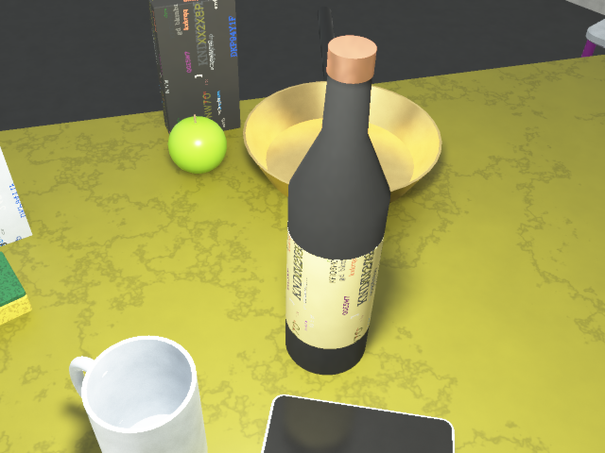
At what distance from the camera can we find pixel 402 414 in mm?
533

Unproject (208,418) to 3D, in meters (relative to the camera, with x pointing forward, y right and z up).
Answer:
(0.534, -0.079, -0.162)

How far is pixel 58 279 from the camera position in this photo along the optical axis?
641 mm

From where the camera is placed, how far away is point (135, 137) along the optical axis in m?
0.823

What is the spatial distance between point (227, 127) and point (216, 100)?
0.150ft

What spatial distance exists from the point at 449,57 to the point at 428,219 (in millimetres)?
2050

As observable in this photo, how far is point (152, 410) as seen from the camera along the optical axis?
52.4 cm

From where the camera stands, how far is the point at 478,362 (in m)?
0.583

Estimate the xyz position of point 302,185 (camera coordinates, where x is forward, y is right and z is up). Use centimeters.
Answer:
(44.7, 0.0, 2.9)

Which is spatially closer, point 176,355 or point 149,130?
point 176,355

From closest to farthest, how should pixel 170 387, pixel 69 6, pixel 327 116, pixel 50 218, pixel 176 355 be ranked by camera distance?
pixel 327 116 → pixel 176 355 → pixel 170 387 → pixel 50 218 → pixel 69 6

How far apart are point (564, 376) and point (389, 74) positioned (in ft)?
6.722

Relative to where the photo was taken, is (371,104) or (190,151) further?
(371,104)

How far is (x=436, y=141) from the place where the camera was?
2.515ft

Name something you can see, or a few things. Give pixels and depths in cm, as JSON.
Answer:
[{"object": "bottle", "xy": [337, 222], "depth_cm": 44.1}]

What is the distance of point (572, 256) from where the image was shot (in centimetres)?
68.8

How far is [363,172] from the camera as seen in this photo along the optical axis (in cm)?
43.2

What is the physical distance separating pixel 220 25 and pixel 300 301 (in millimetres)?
383
